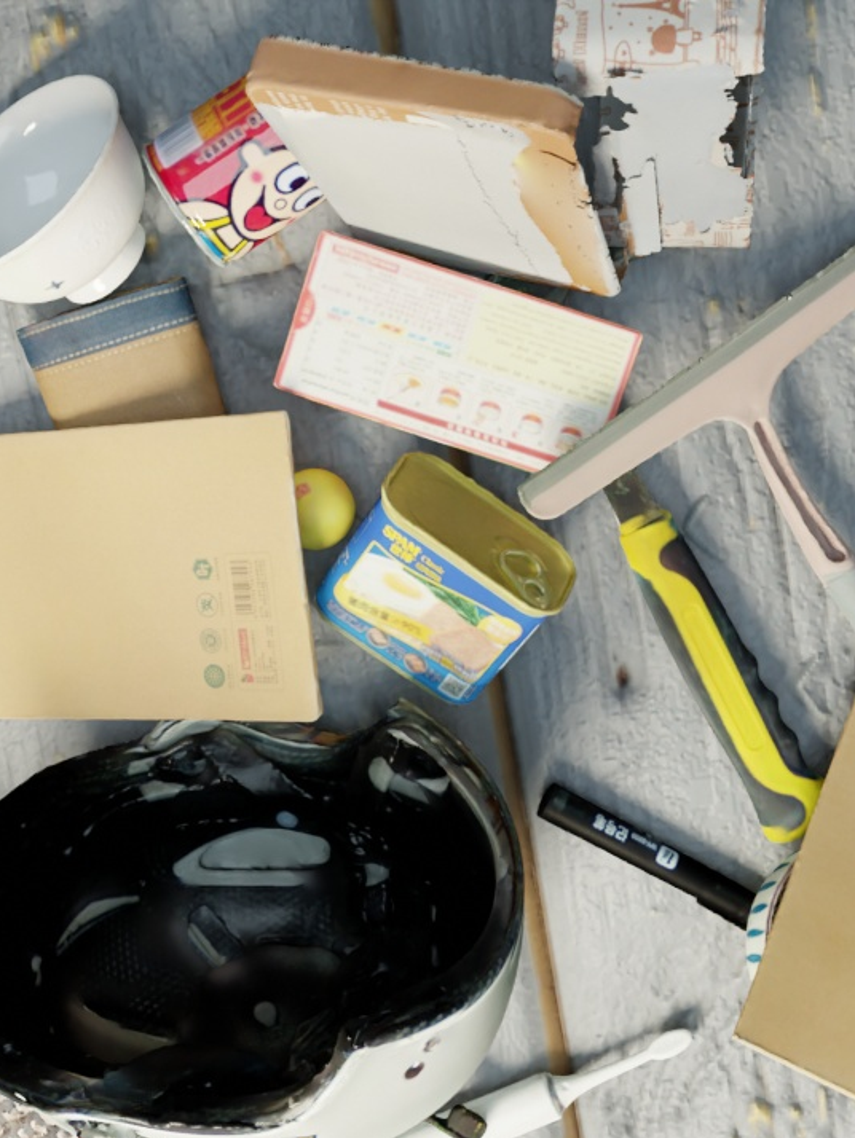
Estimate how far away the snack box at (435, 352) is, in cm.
68.2
